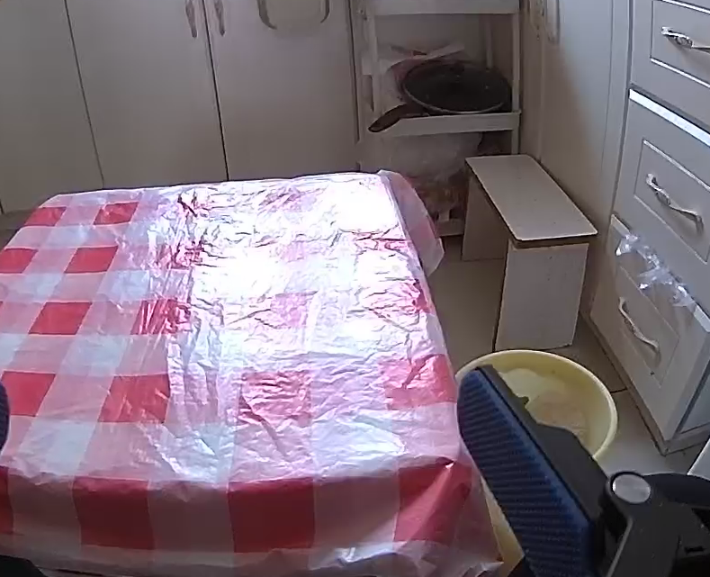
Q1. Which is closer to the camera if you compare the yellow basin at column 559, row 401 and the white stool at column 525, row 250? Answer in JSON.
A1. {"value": "yellow basin"}

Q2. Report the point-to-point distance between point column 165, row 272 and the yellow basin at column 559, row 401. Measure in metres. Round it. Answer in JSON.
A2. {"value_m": 0.49}

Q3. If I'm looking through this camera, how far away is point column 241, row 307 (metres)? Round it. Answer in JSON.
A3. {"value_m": 0.47}

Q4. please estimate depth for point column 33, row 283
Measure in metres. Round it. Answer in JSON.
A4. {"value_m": 0.50}

